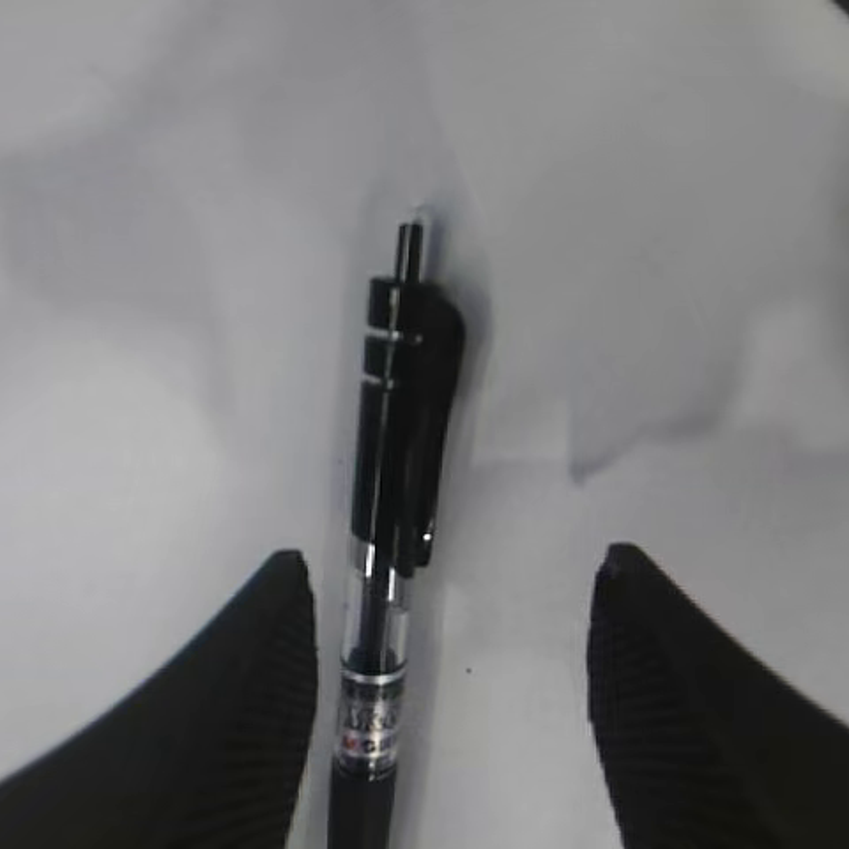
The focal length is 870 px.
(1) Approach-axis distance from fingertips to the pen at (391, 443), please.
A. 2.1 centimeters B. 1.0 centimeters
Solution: A.
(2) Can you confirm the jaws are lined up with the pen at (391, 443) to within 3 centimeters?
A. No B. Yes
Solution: B.
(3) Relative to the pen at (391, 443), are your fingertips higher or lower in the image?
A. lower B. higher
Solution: A.
